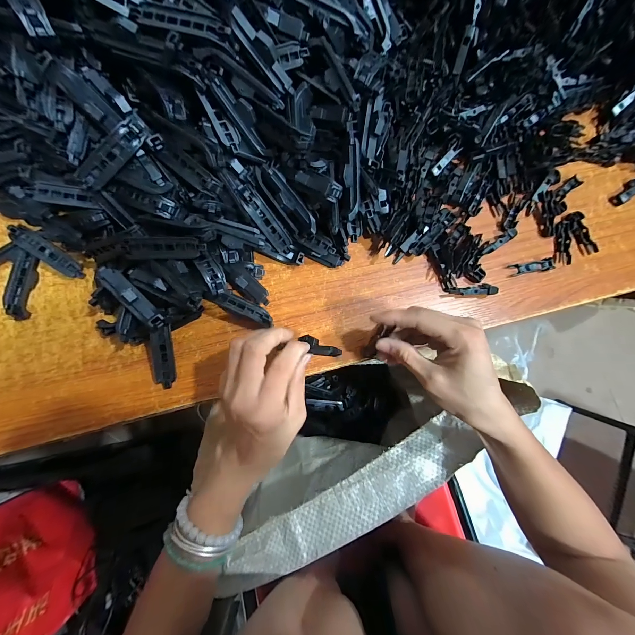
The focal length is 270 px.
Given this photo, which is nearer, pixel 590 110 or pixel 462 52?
pixel 462 52

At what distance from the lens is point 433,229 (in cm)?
30.5

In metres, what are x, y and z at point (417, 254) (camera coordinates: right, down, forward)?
(0.113, -0.071, 0.308)

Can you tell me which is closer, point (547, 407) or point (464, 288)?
point (464, 288)

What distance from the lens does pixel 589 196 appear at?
35.1cm

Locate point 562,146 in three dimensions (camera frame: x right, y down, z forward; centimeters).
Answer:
(30.8, -21.5, 34.1)

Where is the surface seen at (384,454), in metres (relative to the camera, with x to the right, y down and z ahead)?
(0.077, 0.158, 0.315)

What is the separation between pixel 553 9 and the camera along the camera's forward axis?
300 millimetres

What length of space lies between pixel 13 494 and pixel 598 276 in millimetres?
914

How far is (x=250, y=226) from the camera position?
0.862ft

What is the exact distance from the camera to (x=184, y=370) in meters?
0.276

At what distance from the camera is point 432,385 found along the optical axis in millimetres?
212

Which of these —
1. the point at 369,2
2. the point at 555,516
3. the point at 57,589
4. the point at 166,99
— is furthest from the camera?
the point at 57,589

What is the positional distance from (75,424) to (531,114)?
2.038 feet

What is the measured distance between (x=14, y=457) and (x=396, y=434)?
107.3 cm

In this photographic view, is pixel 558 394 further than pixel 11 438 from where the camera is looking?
Yes

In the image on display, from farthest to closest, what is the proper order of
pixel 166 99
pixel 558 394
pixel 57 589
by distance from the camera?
pixel 558 394 > pixel 57 589 > pixel 166 99

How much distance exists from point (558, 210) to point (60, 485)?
0.915 m

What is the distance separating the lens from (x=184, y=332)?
11.20 inches

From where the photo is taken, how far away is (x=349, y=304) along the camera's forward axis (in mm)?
303

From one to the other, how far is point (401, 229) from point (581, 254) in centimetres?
22.8

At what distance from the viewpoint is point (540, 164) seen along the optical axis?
1.068 ft

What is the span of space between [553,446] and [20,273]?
120.2cm
